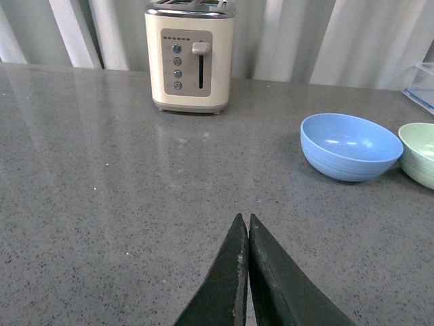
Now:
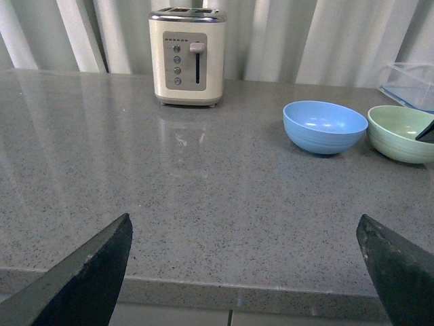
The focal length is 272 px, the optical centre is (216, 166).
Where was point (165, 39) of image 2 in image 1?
[164, 37]
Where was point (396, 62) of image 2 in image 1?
[424, 62]
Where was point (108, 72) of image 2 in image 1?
[103, 68]
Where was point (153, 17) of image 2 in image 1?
[150, 11]
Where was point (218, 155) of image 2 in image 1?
[223, 179]
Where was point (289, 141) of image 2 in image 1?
[306, 161]
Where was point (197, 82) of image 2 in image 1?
[200, 87]
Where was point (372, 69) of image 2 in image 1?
[396, 69]
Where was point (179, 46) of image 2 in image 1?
[180, 46]
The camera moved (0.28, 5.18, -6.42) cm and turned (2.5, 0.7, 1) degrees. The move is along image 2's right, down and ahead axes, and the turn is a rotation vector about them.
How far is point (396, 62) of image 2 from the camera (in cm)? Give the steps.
In image 1: (424, 62)
Lens distortion: small
Without the rotation = (424, 62) rotated by (-2.5, -0.7, -1) degrees = (414, 73)
Parallax in x = 414 - 396 = 18 px
Pixels from centre = 414 - 216 = 198 px
Depth = (focal length * move right - pixels from centre * move ahead) / parallax = (272 * 0.28 - 198 * (-6.42)) / 18 = (76.16 - (-1271.16)) / 18 = 1347.32 / 18 = 74.9 cm
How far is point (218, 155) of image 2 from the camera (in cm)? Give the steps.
In image 1: (223, 179)
Lens distortion: small
Without the rotation = (223, 179) rotated by (-2.5, -0.7, -1) degrees = (220, 191)
Parallax in y = 191 - 155 = 36 px
Pixels from centre = 191 - 166 = 25 px
Depth = (focal length * move down - pixels from centre * move ahead) / parallax = (272 * 5.18 - 25 * (-6.42)) / 36 = (1408.96 - (-160.5)) / 36 = 1569.46 / 36 = 43.6 cm
